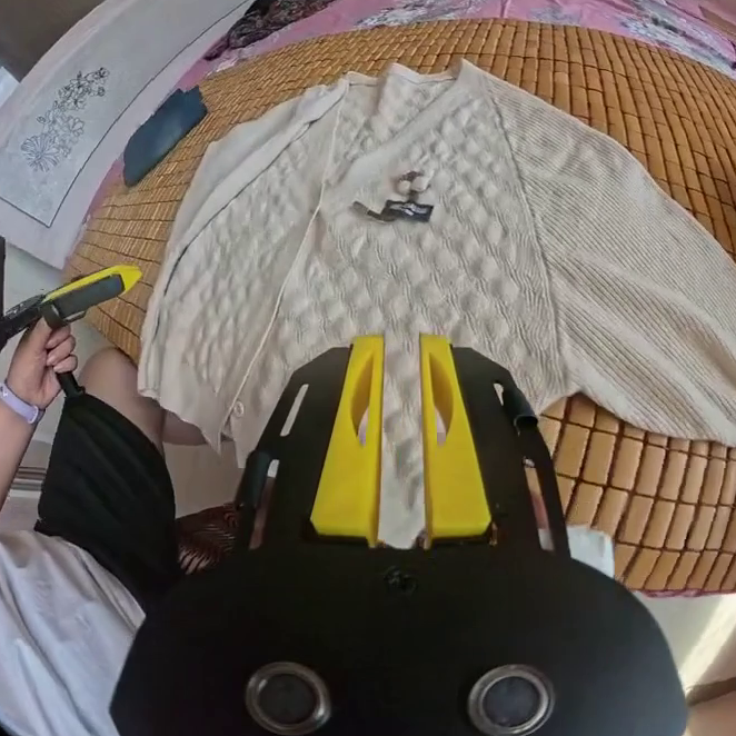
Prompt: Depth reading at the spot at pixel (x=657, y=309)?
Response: The distance from the camera to the spot at pixel (x=657, y=309) is 170 mm.

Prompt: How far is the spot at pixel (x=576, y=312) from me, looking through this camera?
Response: From the lens, the spot at pixel (x=576, y=312) is about 195 mm away.

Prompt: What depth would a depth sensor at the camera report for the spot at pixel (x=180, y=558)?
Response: The z-distance from the camera to the spot at pixel (x=180, y=558) is 297 mm.

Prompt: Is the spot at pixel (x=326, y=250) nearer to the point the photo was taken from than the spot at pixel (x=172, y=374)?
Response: yes

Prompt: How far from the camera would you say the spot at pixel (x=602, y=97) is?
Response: In this image, the depth of the spot at pixel (x=602, y=97) is roughly 212 mm.

